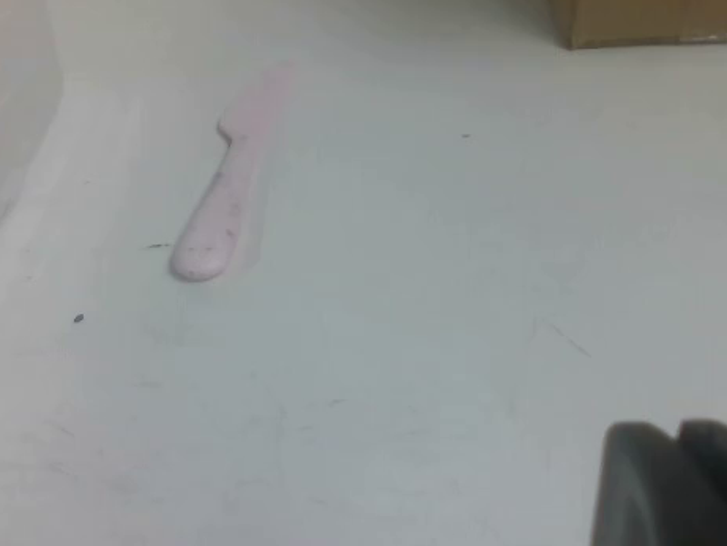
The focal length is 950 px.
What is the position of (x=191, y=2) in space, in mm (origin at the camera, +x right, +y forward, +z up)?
(-96, 533, 151)

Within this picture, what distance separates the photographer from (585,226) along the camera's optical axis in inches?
14.25

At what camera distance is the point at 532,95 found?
0.438 metres

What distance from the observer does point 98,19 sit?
1.709 ft

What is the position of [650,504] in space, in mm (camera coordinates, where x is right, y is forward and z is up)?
(28, 95, -23)

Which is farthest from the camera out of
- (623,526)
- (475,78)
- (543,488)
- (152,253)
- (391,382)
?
(475,78)

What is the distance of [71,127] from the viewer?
0.434 m

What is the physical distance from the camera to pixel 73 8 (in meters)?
0.534

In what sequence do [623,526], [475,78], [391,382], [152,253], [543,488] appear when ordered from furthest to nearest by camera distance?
[475,78]
[152,253]
[391,382]
[543,488]
[623,526]

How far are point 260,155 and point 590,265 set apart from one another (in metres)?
0.147

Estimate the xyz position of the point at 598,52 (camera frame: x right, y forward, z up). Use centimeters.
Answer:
(11.0, 46.6, 10.4)

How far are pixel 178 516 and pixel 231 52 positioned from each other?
28.4 centimetres

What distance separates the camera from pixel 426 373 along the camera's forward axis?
30.5 centimetres

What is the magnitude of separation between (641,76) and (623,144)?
59mm

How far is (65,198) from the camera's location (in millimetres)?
389

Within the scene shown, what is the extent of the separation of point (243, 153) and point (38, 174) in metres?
0.088

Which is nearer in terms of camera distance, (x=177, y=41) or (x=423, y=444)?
(x=423, y=444)

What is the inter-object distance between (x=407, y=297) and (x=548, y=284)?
1.92 inches

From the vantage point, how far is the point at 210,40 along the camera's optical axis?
49.5 cm

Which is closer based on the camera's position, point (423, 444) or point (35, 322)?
point (423, 444)

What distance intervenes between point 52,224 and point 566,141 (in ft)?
0.700

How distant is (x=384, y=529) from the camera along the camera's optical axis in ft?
0.851
